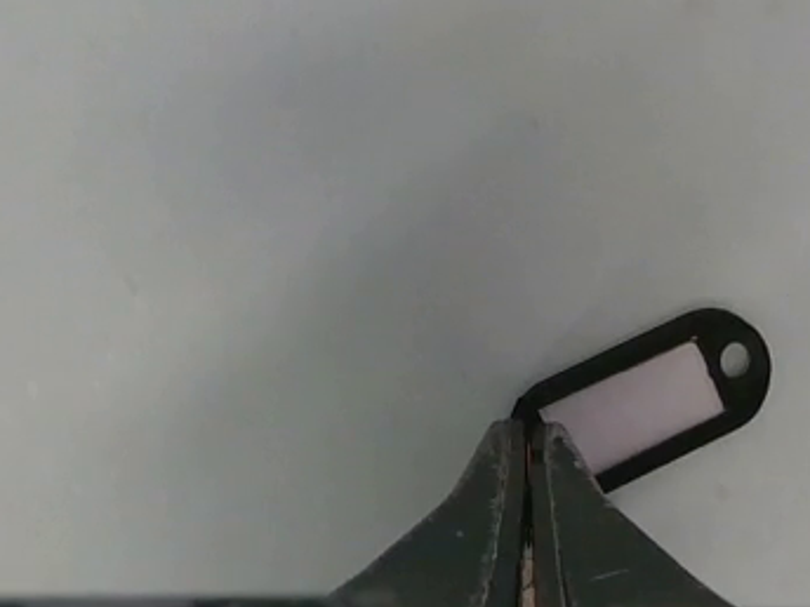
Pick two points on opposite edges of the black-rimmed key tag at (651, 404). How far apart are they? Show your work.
True size ≈ 2.3 cm
Endpoints: (621, 344), (678, 457)
Size in the image = sqrt((678 - 621)^2 + (457 - 344)^2) = 127 px
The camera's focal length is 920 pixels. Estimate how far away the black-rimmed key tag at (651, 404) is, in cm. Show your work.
Depth = focal length * true size / size in the image = 920 * 2.3 / 127 = 16.7 cm
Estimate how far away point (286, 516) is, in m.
0.143
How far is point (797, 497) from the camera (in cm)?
16.7
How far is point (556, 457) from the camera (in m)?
0.126
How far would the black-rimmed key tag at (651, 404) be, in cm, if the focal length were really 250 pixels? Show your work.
Depth = focal length * true size / size in the image = 250 * 2.3 / 127 = 4.5 cm
